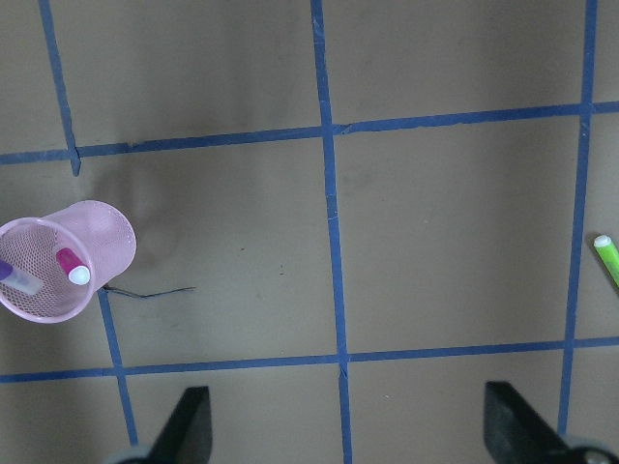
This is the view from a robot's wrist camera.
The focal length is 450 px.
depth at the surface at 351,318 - 0.473 meters
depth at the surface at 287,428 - 0.510 meters
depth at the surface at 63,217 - 0.377 meters
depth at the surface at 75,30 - 0.407 meters
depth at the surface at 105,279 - 0.398 meters
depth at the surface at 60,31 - 0.408 meters
